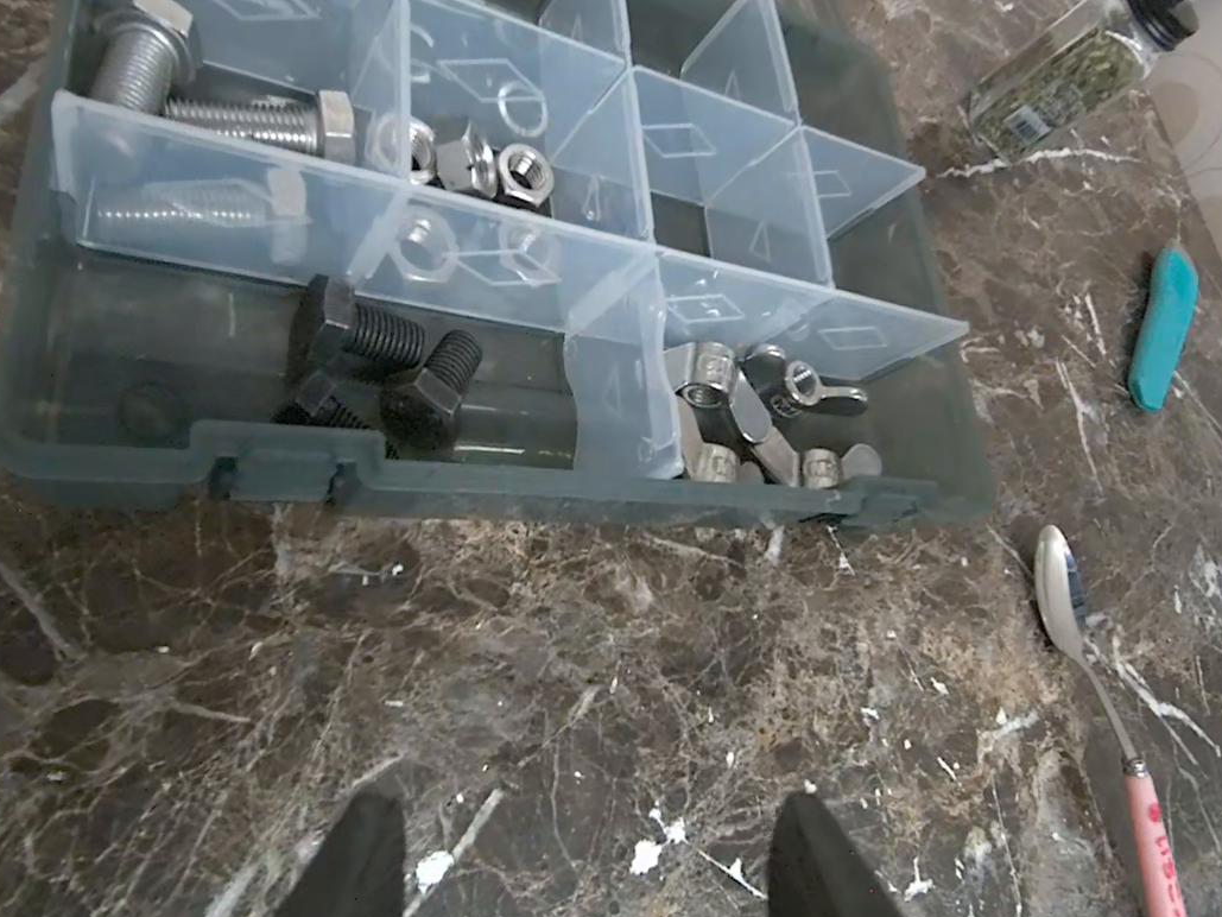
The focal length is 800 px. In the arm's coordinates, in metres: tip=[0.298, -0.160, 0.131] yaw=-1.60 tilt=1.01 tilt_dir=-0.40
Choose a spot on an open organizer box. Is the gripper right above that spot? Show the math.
Open organizer box: at (95, 468)
Spot straight below the gripper: (316, 823)
Gap right in the picture ~ -0.061 m
Gap up in the picture ~ 0.058 m
Picture right, in the arm's axes = (cos(yaw), sin(yaw)) = (cos(-1.60), sin(-1.60)) = (-0.029, -1.000)
Picture up, in the arm's axes = (-sin(yaw), cos(yaw)) = (1.000, -0.029)
Move = gap right * picture right + gap up * picture up = -0.061 * (-0.029, -1.000) + 0.058 * (1.000, -0.029) = (0.060, 0.059) m
New position = tip + move = (0.298, -0.160) + (0.060, 0.059) = (0.358, -0.101) m
Length of the move = sqrt(0.060**2 + 0.059**2) = 0.084 m
Lined up (within 0.02 m)? 0.084 >= 0.02, so no
